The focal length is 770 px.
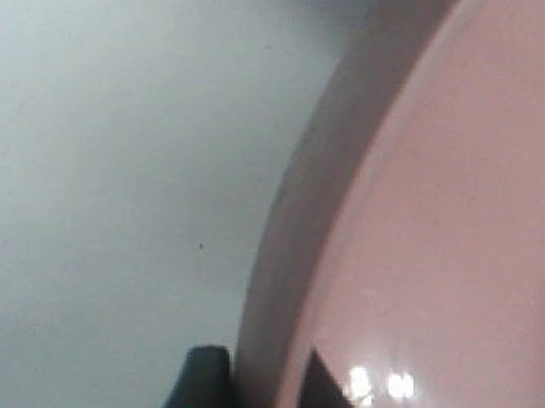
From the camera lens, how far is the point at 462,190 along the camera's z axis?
12.7 centimetres

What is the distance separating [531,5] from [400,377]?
63mm

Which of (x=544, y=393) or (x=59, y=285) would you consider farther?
(x=59, y=285)

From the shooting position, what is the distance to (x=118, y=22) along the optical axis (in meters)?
0.20

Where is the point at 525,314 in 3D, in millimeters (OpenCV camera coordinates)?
(46, 20, 143)

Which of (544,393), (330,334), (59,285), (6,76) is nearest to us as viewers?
(330,334)

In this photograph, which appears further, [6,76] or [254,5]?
[254,5]

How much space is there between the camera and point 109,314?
0.739 feet

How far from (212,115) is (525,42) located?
122mm

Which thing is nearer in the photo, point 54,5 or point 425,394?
point 425,394

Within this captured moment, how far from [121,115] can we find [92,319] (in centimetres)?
6.0

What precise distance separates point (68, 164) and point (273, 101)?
2.72 inches

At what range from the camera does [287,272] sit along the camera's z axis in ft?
0.30

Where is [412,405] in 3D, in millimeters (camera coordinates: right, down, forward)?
(24, 35, 134)

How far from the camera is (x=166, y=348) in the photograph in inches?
9.56

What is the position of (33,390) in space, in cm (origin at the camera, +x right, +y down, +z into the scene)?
(-6.8, 5.3, 21.7)

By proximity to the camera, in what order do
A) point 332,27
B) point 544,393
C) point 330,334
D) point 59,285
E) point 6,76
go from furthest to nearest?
point 332,27, point 59,285, point 6,76, point 544,393, point 330,334

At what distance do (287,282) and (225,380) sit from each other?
0.065 ft

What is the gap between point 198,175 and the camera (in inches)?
9.07

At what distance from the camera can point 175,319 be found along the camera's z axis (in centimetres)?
24.1

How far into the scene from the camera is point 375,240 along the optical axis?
120 millimetres

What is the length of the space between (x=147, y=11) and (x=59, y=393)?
0.366 ft

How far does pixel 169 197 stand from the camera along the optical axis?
0.742ft
